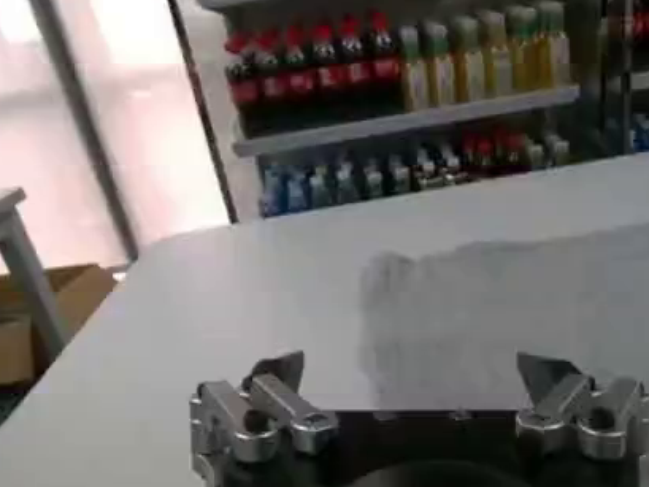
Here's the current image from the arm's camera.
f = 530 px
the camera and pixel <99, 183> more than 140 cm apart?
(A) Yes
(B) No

(A) Yes

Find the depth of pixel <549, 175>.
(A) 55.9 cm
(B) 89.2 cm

(A) 55.9 cm

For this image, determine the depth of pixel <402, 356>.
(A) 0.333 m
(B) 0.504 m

(A) 0.333 m

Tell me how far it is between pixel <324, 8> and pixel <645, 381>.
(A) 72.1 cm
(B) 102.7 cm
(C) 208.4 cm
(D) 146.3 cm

(D) 146.3 cm

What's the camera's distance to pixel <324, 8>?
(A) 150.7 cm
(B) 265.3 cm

(A) 150.7 cm

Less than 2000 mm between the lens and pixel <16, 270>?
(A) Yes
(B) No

(A) Yes

